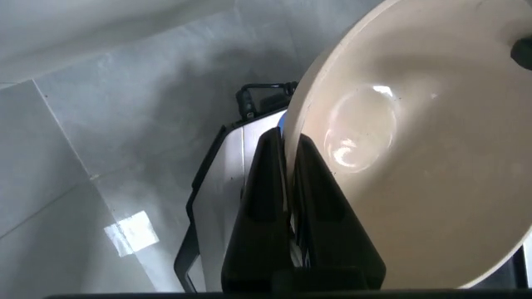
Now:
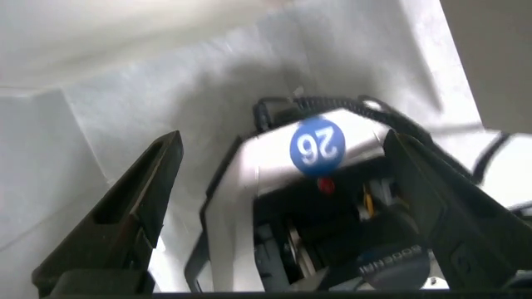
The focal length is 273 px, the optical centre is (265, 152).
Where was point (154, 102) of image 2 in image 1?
[134, 94]
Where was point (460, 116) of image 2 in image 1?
hidden
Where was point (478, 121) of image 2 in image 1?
hidden
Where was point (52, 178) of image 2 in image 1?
[29, 178]
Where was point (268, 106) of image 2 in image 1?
[253, 93]
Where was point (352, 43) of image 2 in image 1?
[338, 25]
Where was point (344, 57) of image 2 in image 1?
[331, 40]
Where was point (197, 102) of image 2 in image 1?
[180, 92]
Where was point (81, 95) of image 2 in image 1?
[56, 89]
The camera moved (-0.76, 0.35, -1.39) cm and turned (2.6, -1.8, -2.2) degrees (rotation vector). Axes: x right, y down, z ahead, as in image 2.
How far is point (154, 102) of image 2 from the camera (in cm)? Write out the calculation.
In image 1: (134, 94)
Lens distortion: small
Corrected for the turn = (134, 94) rotated by (-2.6, 1.8, 2.2) degrees = (148, 103)
Shift in x = 148 - 154 = -6 px, too small to triangulate
Depth ≈ 61.2 cm
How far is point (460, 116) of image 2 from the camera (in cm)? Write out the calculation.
In image 1: hidden, so can't triangulate
Depth ≈ 73.4 cm
